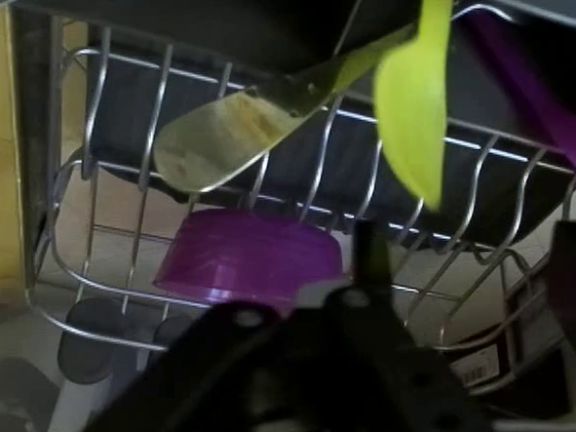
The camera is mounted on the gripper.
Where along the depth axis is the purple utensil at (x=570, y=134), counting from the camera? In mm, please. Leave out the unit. 235
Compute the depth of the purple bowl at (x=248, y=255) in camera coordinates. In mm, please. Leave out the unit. 400
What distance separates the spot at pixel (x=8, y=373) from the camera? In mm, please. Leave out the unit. 636
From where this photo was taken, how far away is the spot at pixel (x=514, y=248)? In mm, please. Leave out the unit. 473
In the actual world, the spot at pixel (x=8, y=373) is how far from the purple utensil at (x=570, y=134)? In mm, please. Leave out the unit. 547
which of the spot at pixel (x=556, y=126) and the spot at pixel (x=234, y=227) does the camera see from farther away spot at pixel (x=234, y=227)
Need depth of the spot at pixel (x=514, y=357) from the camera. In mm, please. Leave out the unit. 493
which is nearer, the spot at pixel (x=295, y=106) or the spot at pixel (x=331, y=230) spot at pixel (x=295, y=106)
